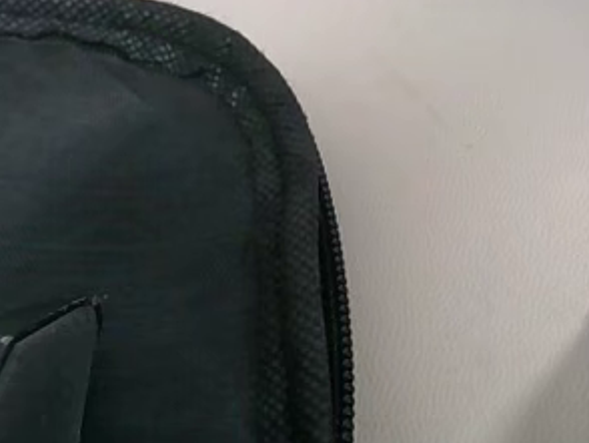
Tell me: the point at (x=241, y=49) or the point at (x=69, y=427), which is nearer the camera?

The point at (x=69, y=427)

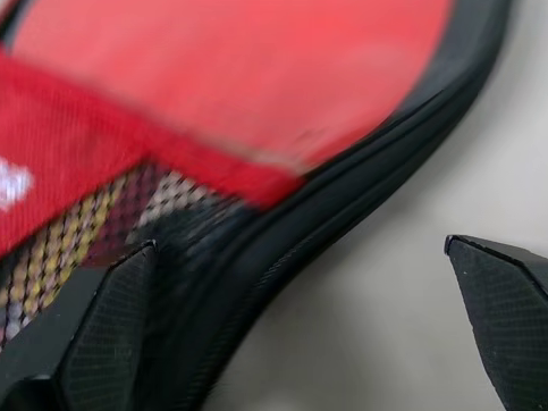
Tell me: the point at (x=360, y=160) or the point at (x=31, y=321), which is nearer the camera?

The point at (x=31, y=321)

